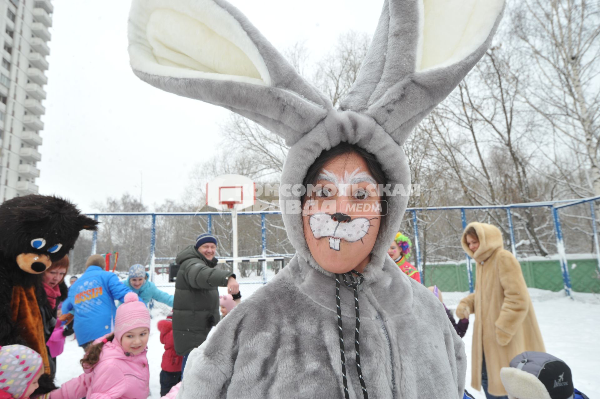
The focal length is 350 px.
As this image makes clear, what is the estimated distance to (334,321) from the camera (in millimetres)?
1069

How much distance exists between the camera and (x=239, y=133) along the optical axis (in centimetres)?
1608

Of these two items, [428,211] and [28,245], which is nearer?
[28,245]

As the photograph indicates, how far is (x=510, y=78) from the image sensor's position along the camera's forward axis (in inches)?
500

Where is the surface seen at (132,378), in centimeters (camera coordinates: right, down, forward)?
(-116, 124, 238)

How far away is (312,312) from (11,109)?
52619 mm

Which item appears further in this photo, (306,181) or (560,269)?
(560,269)

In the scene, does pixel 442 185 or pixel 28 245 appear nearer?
pixel 28 245

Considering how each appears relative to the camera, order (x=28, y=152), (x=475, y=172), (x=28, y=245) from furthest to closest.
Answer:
(x=28, y=152) → (x=475, y=172) → (x=28, y=245)

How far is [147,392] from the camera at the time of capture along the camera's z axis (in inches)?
97.3

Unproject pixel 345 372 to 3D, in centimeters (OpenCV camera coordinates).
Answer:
(13, 49, 98)

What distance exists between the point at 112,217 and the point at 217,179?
450 centimetres

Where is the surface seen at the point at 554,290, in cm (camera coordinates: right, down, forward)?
(710, 253, 964)

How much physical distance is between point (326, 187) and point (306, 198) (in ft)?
0.27

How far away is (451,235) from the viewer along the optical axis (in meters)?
12.9

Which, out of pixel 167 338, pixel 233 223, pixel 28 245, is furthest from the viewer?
pixel 233 223

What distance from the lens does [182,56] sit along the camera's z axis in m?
1.15

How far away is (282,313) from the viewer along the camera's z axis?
1.07 metres

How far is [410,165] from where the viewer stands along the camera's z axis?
9312mm

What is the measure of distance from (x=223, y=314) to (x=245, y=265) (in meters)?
4.66

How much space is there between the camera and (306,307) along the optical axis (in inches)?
42.6

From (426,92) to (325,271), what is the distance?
27.2 inches

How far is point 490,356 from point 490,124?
40.9 ft
